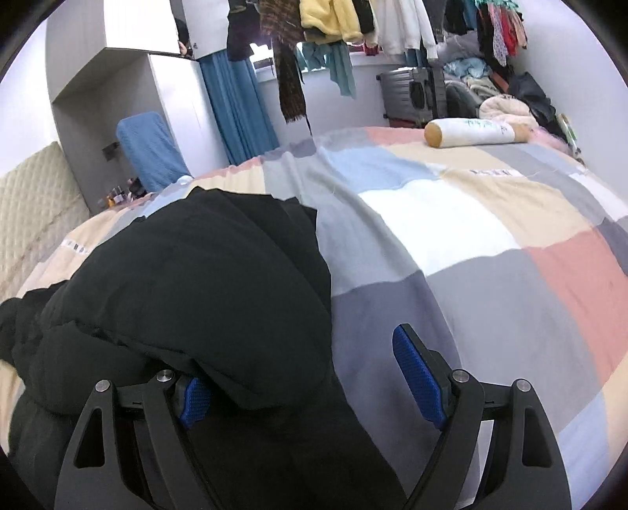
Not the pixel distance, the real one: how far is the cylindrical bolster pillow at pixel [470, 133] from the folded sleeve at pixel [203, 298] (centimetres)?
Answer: 63.0
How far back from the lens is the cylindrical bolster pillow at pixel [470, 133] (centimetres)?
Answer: 42.5
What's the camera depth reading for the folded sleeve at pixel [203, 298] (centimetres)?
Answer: 9.6
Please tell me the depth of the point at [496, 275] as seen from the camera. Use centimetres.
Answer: 17.1
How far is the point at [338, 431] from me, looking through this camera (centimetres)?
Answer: 10.4
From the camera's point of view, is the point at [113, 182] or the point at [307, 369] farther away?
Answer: point at [113, 182]
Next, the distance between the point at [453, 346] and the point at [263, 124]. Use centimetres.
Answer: 195.3
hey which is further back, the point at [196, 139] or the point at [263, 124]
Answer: point at [263, 124]
